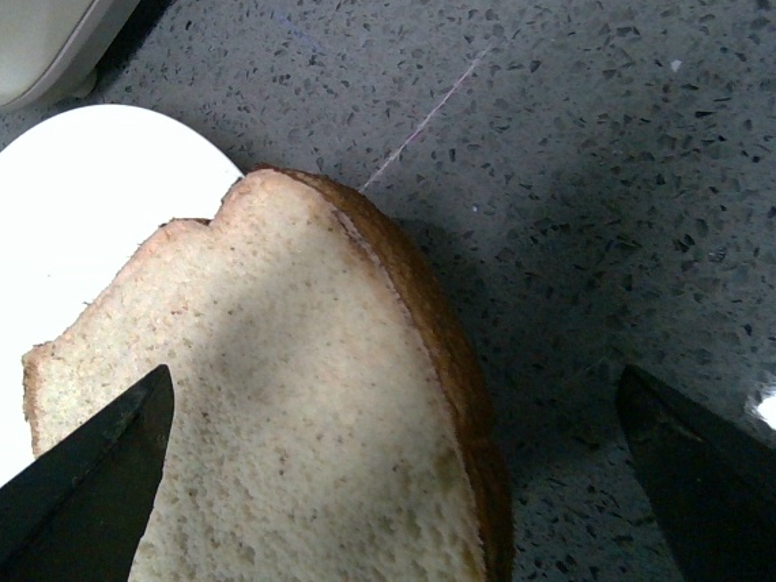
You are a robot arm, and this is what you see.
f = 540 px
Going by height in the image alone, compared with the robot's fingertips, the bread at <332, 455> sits lower.
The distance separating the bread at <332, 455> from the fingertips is 1.6cm.
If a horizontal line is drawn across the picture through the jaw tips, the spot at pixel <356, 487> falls below it.
